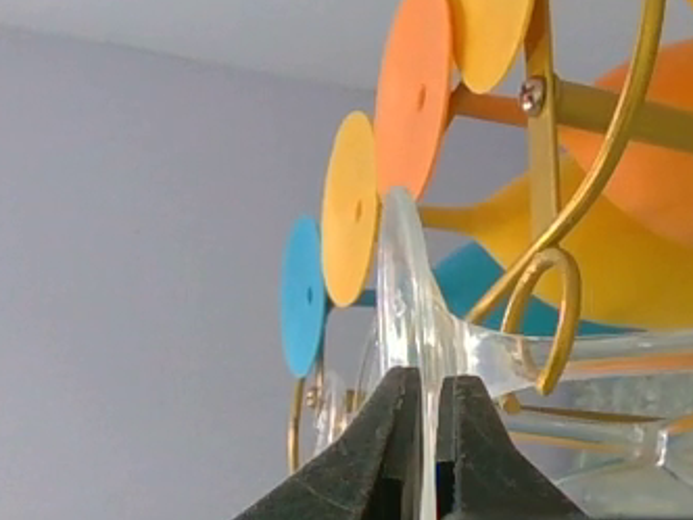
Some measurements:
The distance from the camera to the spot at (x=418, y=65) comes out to 28.9 cm.
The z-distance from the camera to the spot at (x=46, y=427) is 78.6 cm.
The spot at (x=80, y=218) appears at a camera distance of 82.5 cm.
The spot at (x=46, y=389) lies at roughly 79.2 cm from the camera.
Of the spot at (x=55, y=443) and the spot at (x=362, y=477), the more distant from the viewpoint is the spot at (x=55, y=443).
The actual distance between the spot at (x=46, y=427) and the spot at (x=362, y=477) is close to 74.1 cm.
